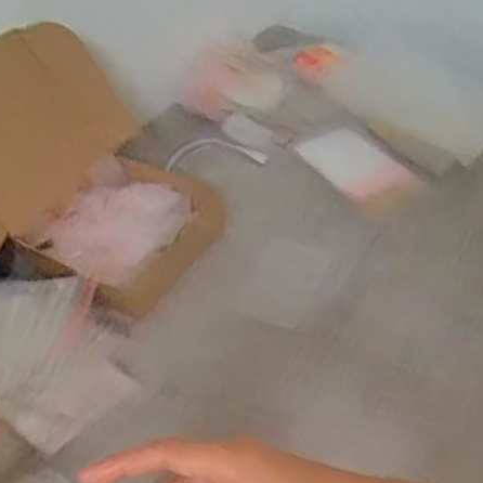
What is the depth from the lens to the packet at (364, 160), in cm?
81.3
